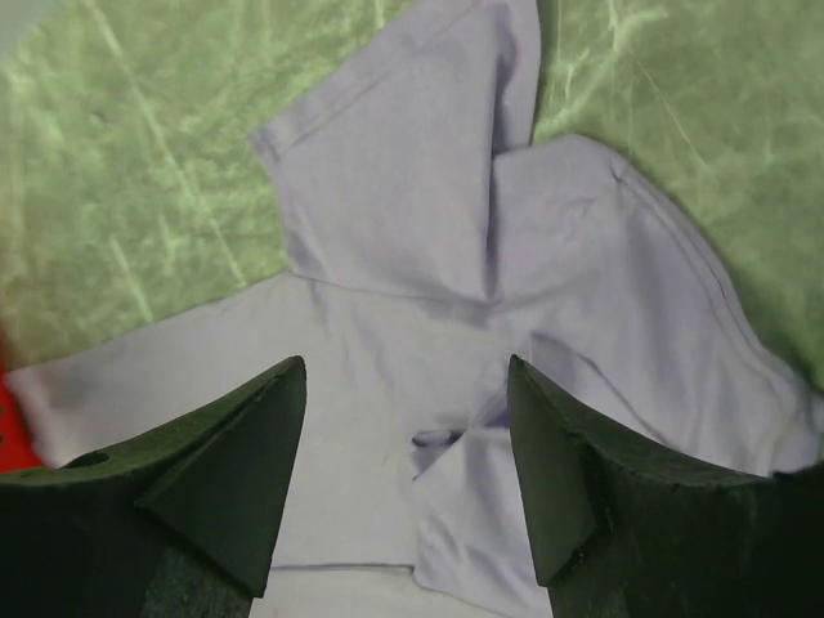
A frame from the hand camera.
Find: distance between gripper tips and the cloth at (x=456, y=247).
About 139 mm.
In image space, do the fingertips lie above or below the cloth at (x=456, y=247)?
Below.
